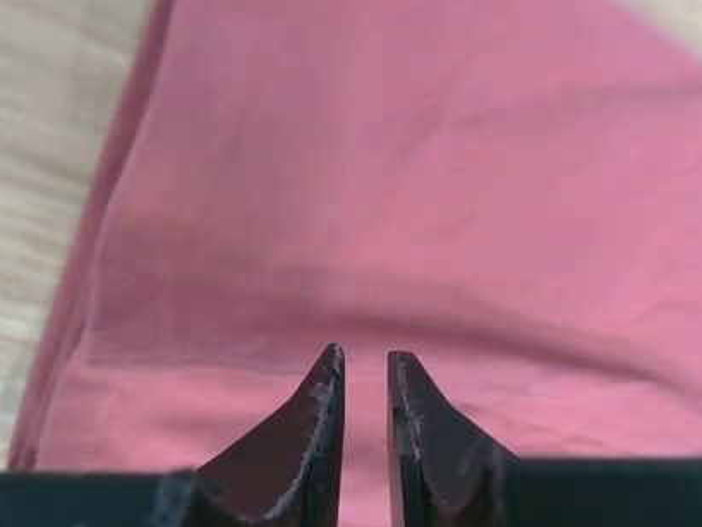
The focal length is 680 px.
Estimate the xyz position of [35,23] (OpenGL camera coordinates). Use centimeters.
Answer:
(-7.4, 5.6, -16.2)

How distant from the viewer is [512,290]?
0.747ft

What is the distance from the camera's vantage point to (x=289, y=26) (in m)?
0.18

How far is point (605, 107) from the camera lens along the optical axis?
0.727 feet

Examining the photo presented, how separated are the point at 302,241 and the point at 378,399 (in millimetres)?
65

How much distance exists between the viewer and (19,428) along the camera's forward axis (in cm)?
18.9

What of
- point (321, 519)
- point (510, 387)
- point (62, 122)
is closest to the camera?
point (321, 519)

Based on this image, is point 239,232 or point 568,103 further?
point 568,103

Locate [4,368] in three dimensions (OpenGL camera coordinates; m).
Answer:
(-0.092, -0.028, -0.183)

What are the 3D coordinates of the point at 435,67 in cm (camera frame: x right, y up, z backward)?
(2.5, 5.7, -19.6)

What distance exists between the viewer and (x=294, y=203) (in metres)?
0.19

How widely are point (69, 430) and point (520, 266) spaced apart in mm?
150

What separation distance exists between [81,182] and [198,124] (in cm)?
3.3

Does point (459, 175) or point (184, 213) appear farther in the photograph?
point (459, 175)

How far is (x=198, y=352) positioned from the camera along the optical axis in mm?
203

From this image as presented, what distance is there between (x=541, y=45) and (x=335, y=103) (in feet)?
0.23

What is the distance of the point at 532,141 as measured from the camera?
21.5 cm

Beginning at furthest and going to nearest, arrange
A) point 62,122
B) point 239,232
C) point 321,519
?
point 239,232 > point 62,122 > point 321,519

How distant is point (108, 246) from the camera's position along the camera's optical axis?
0.18m

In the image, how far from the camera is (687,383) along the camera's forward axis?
0.892 feet

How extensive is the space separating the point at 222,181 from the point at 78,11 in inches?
2.08

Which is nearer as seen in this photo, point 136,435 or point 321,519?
point 321,519

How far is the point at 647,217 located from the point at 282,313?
13.8cm
